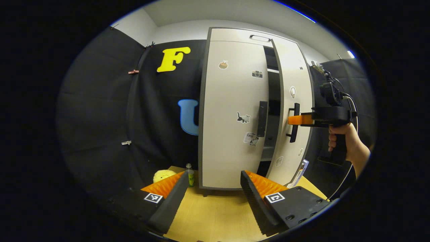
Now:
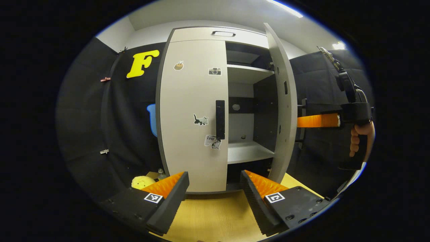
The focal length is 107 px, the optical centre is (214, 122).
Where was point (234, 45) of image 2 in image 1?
[272, 50]
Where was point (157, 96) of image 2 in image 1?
[201, 92]
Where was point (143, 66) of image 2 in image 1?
[175, 61]
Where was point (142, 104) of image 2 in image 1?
[173, 99]
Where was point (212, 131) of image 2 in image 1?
[253, 129]
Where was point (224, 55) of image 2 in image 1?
[264, 59]
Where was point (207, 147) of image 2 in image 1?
[245, 143]
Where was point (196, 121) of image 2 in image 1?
[239, 118]
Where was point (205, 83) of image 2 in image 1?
[247, 84]
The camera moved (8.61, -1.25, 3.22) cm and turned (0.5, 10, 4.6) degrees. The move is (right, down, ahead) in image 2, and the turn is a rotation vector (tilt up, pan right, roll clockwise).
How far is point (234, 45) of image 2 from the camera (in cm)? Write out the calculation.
Same point in image 1: (272, 50)
Lens distortion: too large to triangulate
Depth ≈ 39.2 cm
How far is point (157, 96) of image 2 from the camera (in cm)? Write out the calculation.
Same point in image 1: (201, 92)
Lens distortion: too large to triangulate
Depth ≈ 35.1 cm
